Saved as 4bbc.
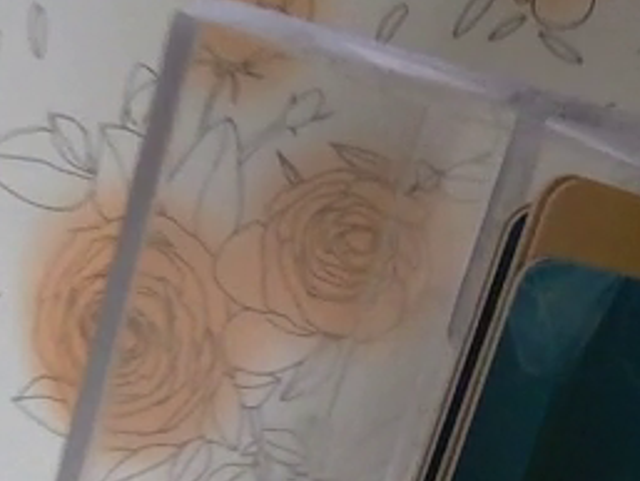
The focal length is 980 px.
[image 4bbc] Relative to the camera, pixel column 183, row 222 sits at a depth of 16.5 cm.
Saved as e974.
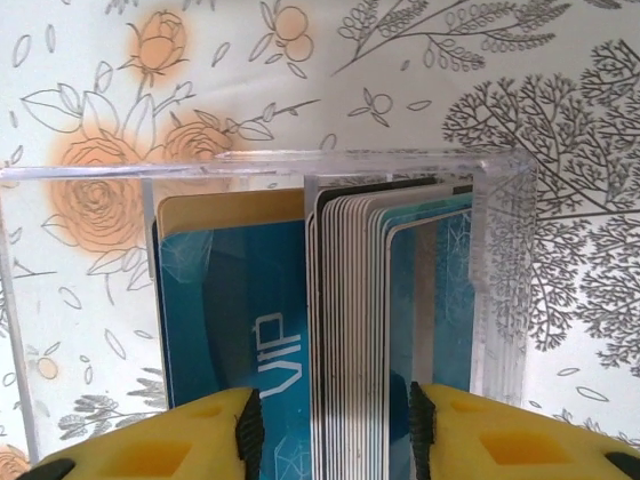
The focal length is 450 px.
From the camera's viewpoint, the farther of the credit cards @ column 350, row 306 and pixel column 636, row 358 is pixel column 636, row 358.
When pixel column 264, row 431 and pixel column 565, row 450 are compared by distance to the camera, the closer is pixel column 565, row 450.
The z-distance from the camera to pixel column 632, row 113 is 11.4 cm.
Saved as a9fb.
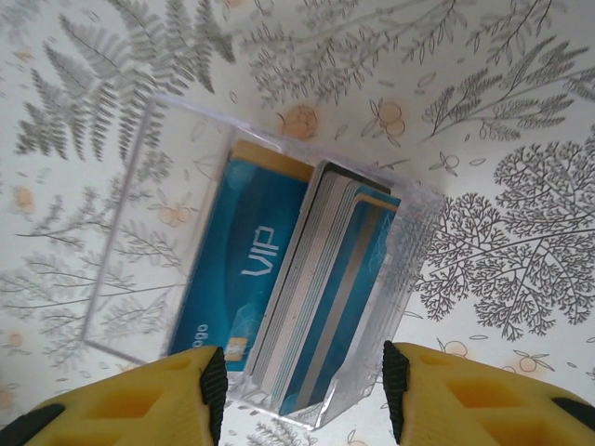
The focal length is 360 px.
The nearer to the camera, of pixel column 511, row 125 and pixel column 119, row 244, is pixel column 511, row 125.
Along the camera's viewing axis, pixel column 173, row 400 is 6.4 cm out.
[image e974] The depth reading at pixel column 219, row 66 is 14.1 cm.
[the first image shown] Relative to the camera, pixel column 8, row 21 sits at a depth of 17.6 cm.
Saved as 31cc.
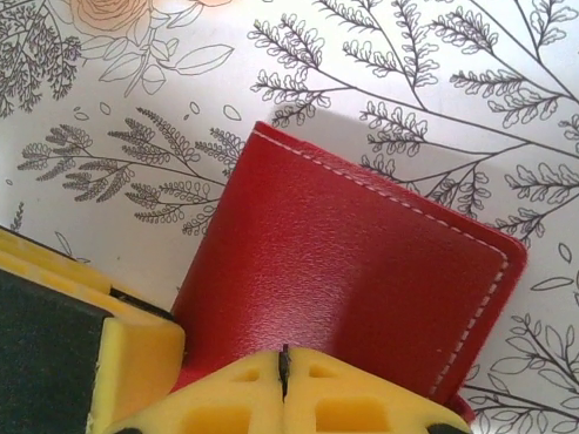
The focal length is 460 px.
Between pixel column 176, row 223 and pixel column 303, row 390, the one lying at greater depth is pixel column 176, row 223.
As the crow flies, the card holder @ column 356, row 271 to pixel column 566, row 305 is 5.4 cm.
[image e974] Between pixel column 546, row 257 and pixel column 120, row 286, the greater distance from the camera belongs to pixel column 120, row 286.
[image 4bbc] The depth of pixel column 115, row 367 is 17.0 cm.
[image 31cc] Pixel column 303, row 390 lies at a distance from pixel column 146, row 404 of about 4.9 cm.
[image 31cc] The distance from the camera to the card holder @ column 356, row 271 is 10.6 cm.
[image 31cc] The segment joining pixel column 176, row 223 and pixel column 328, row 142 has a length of 5.4 cm.
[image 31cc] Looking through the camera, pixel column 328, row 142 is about 13.2 cm away.
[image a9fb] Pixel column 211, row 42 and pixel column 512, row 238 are 17.9 cm apart.
